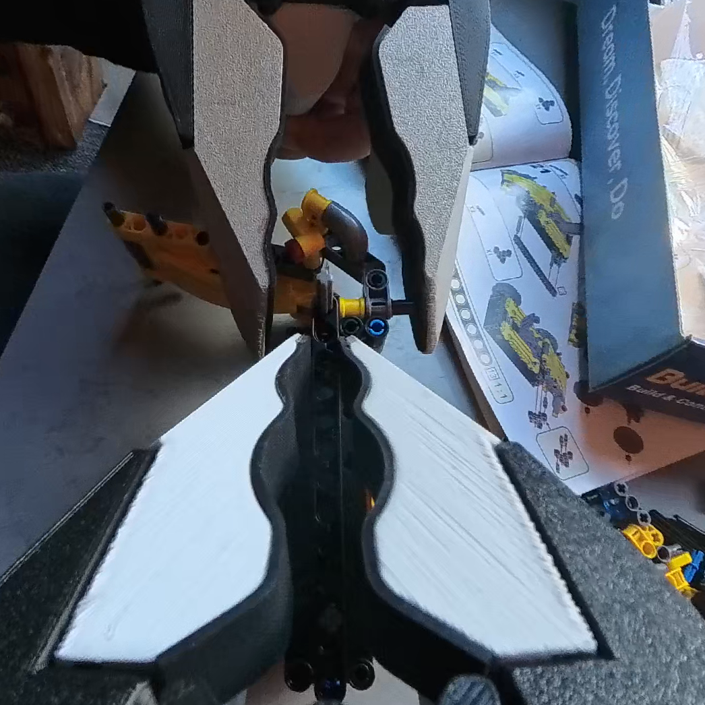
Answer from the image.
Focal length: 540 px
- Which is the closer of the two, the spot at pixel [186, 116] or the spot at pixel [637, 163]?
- I'd say the spot at pixel [186, 116].
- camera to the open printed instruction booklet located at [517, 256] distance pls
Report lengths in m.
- 0.292 m.
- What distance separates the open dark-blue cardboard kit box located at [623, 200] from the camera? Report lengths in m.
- Somewhere near 0.278 m.
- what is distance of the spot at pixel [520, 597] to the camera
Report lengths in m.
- Close to 0.069 m.
